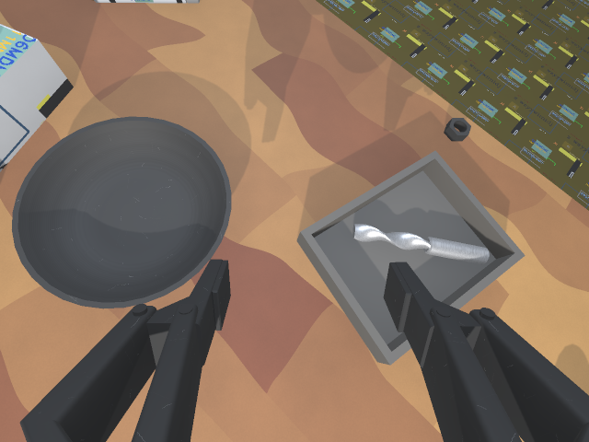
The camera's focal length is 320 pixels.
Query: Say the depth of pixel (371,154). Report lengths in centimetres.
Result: 23.8 cm from the camera.
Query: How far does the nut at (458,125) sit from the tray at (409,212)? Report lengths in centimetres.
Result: Just about 9.1 cm.
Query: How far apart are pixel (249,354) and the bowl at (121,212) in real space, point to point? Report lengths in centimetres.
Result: That's roughly 11.9 cm.
